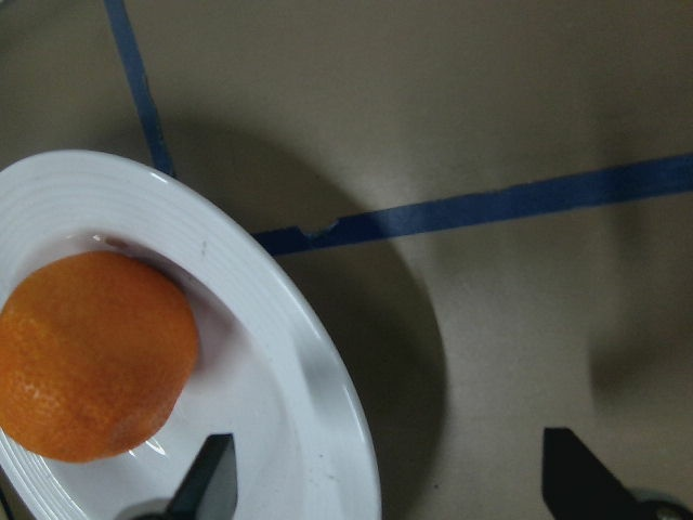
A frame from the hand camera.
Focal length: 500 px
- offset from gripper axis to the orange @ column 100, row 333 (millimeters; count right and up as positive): [-95, 34]
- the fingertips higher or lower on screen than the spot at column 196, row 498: higher
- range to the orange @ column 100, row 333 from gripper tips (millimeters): 102
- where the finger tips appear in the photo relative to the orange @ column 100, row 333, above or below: below
